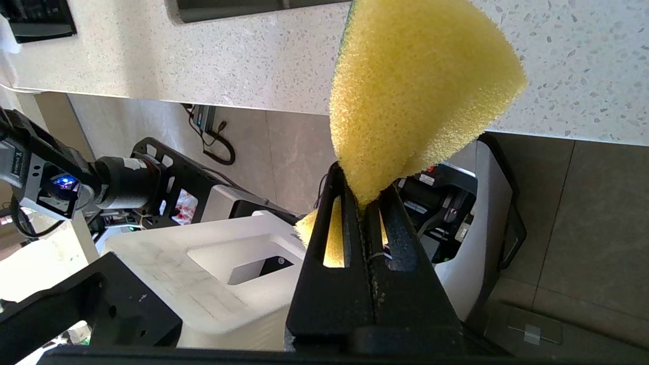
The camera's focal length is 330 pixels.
**Compute the depth of the spot at pixel x=21, y=61 in camera coordinates. No need to be exact.**
From the viewpoint of this photo, the spot at pixel x=21, y=61 is 757 mm away.

**Which sits closer to the camera, the spot at pixel x=60, y=69 or the spot at pixel x=119, y=110, in this frame?**
Of the spot at pixel x=119, y=110 and the spot at pixel x=60, y=69, the one nearer the lens is the spot at pixel x=60, y=69.

**Quick one: the spot at pixel x=283, y=35 or the spot at pixel x=419, y=200, which is farther out from the camera?**
Of the two, the spot at pixel x=419, y=200 and the spot at pixel x=283, y=35, the farther is the spot at pixel x=419, y=200.

**Is the spot at pixel x=247, y=162 located more distant from the camera compared to the spot at pixel x=140, y=248? Reply YES or NO.**
YES

**how far the spot at pixel x=140, y=248 from the spot at pixel x=21, y=61
No need to be exact.**
The spot at pixel x=140, y=248 and the spot at pixel x=21, y=61 are 818 mm apart.

